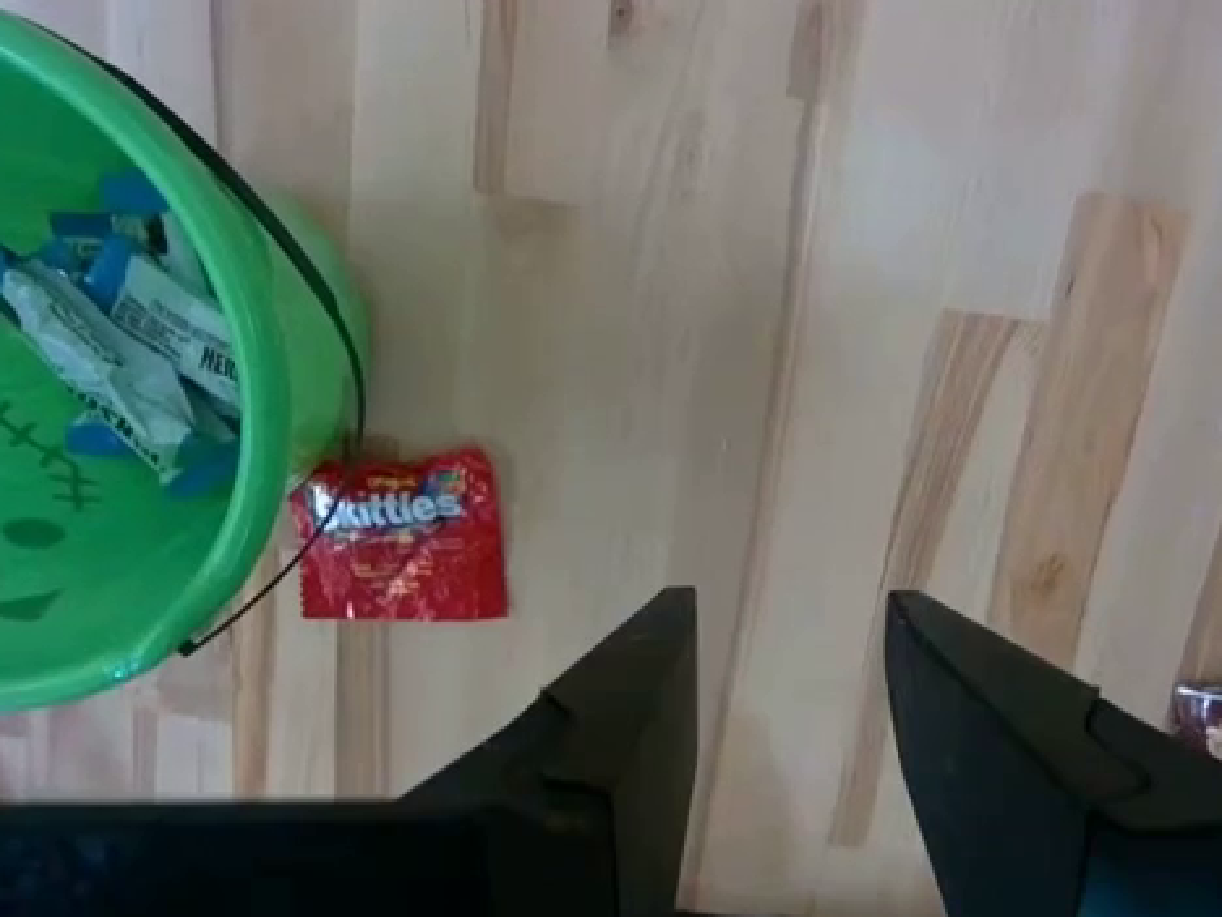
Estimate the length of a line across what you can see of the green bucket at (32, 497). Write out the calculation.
Real size ≈ 14.0 cm
Edge pixels: (121, 71), (121, 683)
Apparent size = 683 - 71 = 612 px
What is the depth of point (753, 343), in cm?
32.0
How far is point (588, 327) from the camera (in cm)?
31.9
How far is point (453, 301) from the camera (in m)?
0.32
